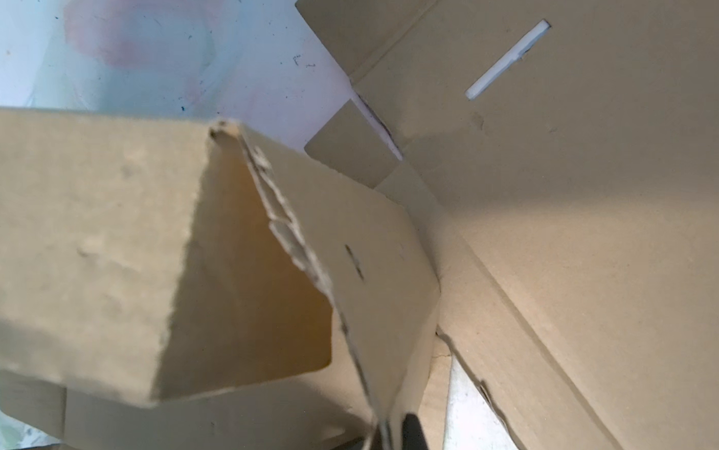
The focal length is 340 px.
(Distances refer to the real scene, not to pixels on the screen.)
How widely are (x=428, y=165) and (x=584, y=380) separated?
0.15m

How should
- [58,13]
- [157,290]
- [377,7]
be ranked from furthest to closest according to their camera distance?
1. [58,13]
2. [377,7]
3. [157,290]

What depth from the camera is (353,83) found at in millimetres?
233

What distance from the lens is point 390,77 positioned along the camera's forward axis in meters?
0.22

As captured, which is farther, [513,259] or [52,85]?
[52,85]

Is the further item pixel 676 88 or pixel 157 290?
pixel 676 88

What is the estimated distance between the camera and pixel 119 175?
3.67 inches

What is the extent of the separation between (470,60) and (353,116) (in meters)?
0.08

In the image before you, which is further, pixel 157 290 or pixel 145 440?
pixel 145 440

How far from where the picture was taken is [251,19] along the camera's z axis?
0.876 feet

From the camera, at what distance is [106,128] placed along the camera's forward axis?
9.6 centimetres

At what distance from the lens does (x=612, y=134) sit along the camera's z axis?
0.584 feet

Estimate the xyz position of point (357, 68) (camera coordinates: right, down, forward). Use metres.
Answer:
(0.000, -0.096, 0.232)

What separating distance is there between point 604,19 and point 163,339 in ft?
0.80

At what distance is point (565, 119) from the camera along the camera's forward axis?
0.19 m

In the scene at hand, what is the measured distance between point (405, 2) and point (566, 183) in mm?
141

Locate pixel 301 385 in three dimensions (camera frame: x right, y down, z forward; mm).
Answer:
(-38, 104, 241)

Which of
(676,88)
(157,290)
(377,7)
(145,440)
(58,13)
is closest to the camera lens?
(157,290)

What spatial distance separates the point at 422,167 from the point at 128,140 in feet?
0.51

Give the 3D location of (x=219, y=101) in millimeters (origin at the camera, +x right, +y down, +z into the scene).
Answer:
(-103, -87, 276)

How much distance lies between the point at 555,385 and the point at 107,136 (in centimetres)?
22.3

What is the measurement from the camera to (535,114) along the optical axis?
0.19 metres

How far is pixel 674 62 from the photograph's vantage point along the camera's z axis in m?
0.17
